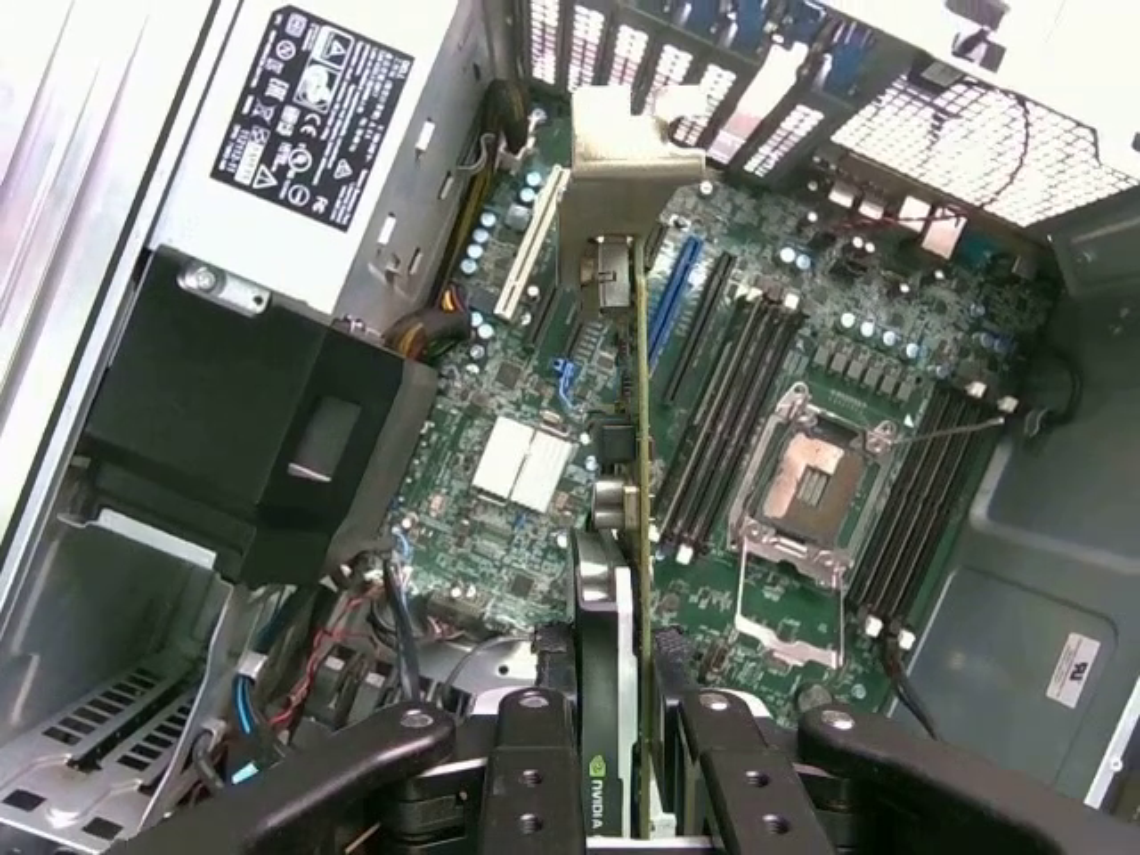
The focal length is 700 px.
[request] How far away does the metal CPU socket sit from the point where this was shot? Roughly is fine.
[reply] Roughly 40cm.
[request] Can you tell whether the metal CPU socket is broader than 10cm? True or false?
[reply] False.
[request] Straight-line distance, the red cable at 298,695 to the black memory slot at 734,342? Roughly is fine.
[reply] Roughly 27cm.
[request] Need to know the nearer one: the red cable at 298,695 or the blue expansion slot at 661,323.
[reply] The red cable.
